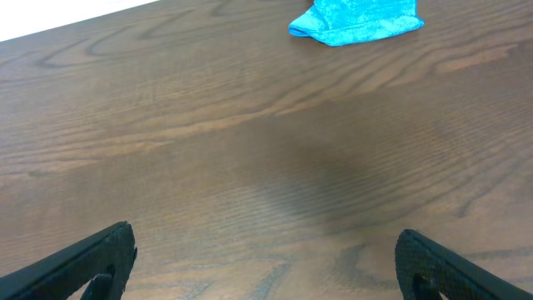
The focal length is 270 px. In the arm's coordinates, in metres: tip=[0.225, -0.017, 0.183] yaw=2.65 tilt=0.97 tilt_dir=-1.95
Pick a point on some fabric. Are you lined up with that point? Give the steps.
Fabric: pixel (341, 22)
Going straight down, the gripper lands at: (296, 285)
Offset right in the image ≈ 0.089 m
Offset up in the image ≈ 0.355 m
Image right, in the arm's axes = (cos(yaw), sin(yaw)) = (cos(2.65), sin(2.65)) = (-0.882, 0.472)
Image up, in the arm's axes = (-sin(yaw), cos(yaw)) = (-0.472, -0.882)
Move = offset right × image right + offset up × image up = 0.089 × (-0.882, 0.472) + 0.355 × (-0.472, -0.882) = (-0.246, -0.271) m
New position = tip + move = (0.225, -0.017) + (-0.246, -0.271) = (-0.021, -0.288) m
Length of the move = √((-0.246)² + (-0.271)²) = 0.366 m
Lined up (within 0.02 m)? 0.366 ≥ 0.02, so no
